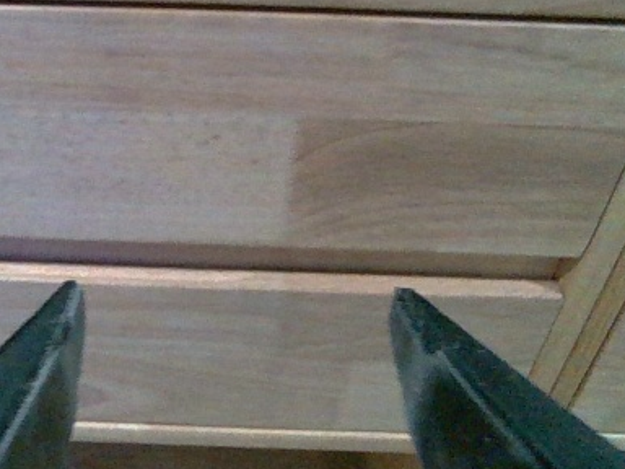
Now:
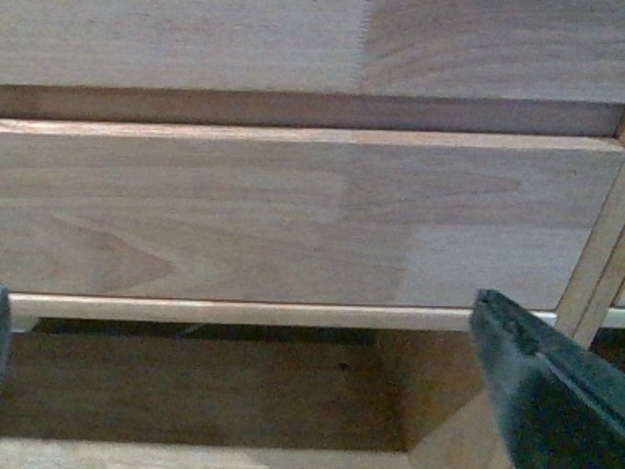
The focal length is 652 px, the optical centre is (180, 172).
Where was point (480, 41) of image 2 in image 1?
[410, 201]
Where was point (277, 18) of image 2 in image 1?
[197, 179]
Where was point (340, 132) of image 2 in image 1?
[272, 276]
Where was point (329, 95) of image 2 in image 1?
[257, 244]
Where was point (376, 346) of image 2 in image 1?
hidden
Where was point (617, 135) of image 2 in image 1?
[556, 279]
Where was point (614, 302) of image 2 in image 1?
hidden
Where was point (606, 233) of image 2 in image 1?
[547, 369]
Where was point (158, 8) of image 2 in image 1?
[74, 169]
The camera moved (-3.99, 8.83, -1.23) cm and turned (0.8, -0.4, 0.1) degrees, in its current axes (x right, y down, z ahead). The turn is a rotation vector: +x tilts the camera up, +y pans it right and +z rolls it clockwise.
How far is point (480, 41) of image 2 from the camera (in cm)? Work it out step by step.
Same point in image 1: (410, 201)
Lens distortion: small
Corrected for the turn = (410, 201) rotated by (-0.8, 0.4, -0.1) degrees = (415, 210)
Disparity in y = 210 - 41 = 169 px
Pixels from centre = 210 - 172 = 38 px
Depth = (focal length × move down - pixels from centre × move ahead) / disparity = (652 × 8.83 - 38 × (-1.23)) / 169 = (5757.16 - (-46.74)) / 169 = 5803.9 / 169 = 34.3 cm
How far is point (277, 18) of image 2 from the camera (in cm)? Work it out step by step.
Same point in image 1: (197, 179)
Lens distortion: small
Corrected for the turn = (197, 179) rotated by (-0.8, 0.4, -0.1) degrees = (202, 188)
Disparity in y = 188 - 18 = 170 px
Pixels from centre = 188 - 172 = 16 px
Depth = (focal length × move down - pixels from centre × move ahead) / disparity = (652 × 8.83 - 16 × (-1.23)) / 170 = (5757.16 - (-19.68)) / 170 = 5776.84 / 170 = 34.0 cm
